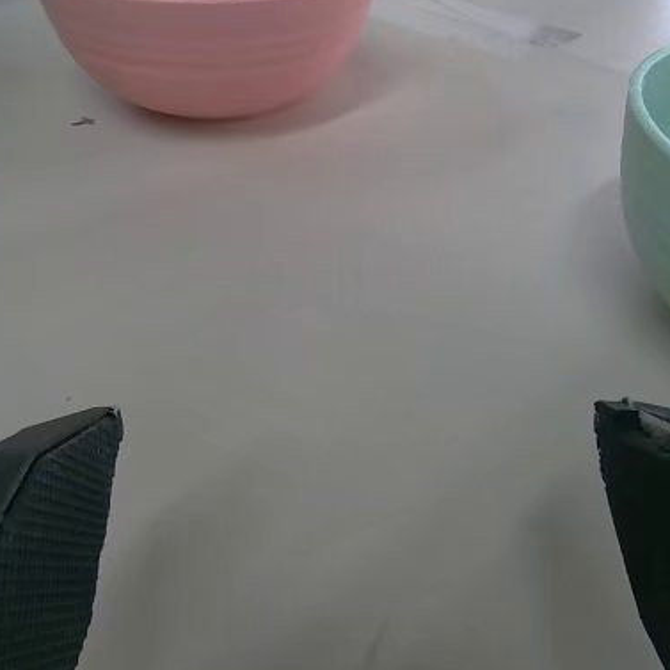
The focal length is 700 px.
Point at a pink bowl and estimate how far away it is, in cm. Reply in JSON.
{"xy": [201, 18], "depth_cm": 21.0}
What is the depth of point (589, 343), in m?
0.165
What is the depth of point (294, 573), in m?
0.114
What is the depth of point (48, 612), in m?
0.074
